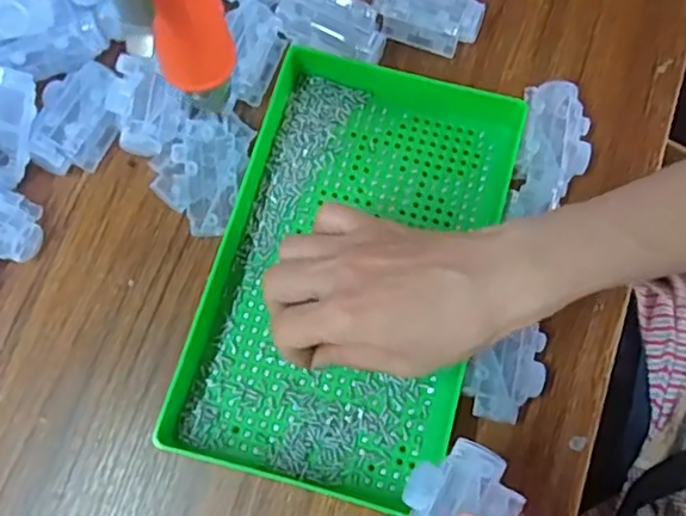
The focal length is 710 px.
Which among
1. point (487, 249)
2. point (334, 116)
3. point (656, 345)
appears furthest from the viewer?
point (656, 345)

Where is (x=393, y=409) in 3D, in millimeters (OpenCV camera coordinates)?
(28, 84, 391)

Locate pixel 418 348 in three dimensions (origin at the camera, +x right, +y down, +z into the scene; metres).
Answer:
(0.036, 0.043, 0.338)

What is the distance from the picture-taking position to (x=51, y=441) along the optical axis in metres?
0.40

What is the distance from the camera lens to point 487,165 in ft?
1.42

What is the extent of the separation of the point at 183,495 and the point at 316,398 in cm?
9.1

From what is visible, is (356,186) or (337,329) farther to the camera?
(356,186)

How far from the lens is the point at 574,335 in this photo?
40.9 cm

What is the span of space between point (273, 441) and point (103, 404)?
102 millimetres

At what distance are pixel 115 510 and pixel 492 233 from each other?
0.25 metres

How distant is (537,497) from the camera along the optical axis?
385 mm

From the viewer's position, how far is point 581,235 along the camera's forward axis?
1.034 feet

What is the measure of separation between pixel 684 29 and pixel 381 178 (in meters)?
0.23

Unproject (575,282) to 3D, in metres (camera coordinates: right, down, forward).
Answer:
(0.105, 0.011, 0.315)

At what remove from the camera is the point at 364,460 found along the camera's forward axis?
38.4cm

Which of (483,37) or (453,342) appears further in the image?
(483,37)

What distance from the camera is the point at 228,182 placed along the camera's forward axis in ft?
1.43

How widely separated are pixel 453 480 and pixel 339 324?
8.7 cm

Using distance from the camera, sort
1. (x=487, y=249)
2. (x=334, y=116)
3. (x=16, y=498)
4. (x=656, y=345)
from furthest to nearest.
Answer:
(x=656, y=345)
(x=334, y=116)
(x=16, y=498)
(x=487, y=249)

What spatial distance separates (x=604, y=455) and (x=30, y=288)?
16.38 inches

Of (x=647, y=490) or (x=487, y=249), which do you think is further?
(x=647, y=490)

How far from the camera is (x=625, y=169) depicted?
0.44 metres

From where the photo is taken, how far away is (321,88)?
448 millimetres
